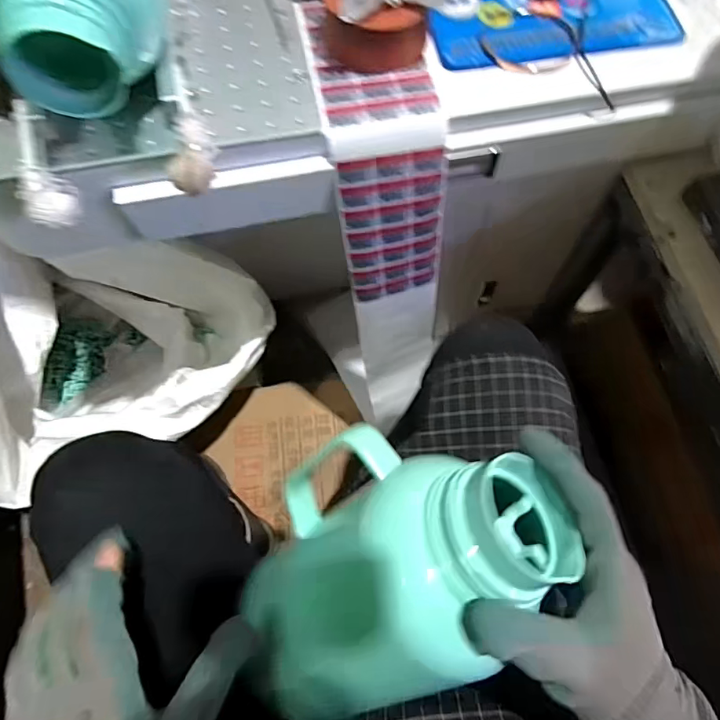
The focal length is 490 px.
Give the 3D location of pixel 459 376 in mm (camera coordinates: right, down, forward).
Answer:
(92, 15, 433)

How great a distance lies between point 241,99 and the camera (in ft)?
1.456

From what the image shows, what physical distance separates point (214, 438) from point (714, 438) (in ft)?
2.491

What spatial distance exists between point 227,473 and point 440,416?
0.571 m

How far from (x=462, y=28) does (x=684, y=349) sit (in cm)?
42.6

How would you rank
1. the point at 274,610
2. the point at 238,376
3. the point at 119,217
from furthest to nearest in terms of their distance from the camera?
the point at 238,376
the point at 119,217
the point at 274,610

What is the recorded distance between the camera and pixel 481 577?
9.80 inches

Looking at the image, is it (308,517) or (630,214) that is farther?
(630,214)

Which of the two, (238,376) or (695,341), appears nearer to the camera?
(695,341)

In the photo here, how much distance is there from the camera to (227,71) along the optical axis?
0.458 meters

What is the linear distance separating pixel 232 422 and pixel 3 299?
1.430ft

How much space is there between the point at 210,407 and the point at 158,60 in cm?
45.6

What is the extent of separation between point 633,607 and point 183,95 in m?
0.483

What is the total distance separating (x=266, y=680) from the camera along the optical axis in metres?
0.360

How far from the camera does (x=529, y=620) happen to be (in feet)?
0.804

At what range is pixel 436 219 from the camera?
0.528 m

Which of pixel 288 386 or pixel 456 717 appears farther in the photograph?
pixel 288 386

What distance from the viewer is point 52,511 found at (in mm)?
436

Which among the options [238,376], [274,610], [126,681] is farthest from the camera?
[238,376]

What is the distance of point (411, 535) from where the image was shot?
269mm

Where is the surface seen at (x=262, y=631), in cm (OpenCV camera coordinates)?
(-6.7, 19.4, 36.0)

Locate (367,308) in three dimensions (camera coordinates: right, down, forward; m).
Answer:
(0.013, -0.065, 0.614)

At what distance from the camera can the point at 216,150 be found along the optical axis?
42.9 centimetres
